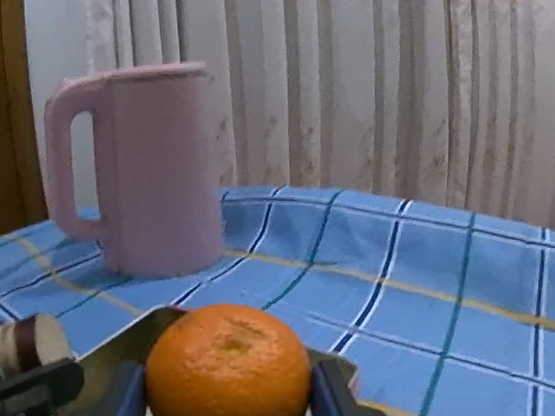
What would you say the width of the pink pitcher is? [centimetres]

16.9 centimetres

